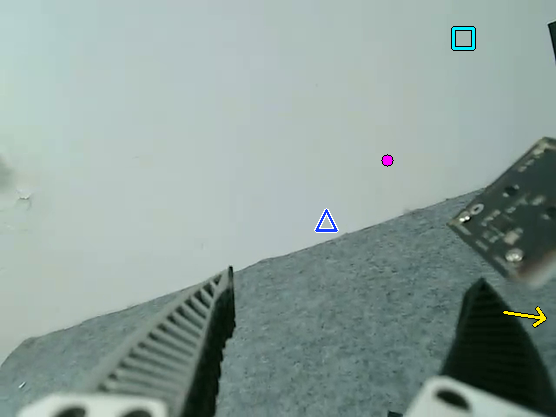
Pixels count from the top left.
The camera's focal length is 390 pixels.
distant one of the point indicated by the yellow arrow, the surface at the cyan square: The surface at the cyan square
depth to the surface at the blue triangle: 47.3 centimeters
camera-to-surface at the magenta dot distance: 44.6 centimeters
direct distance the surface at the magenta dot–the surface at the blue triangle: 10.0 centimeters
